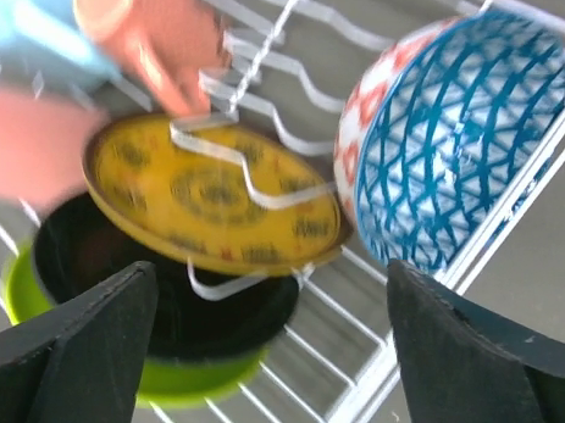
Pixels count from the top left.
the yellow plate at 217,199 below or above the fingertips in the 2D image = Above.
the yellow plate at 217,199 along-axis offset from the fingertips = 9.4 cm.
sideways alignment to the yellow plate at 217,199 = Left by 2.9 cm.
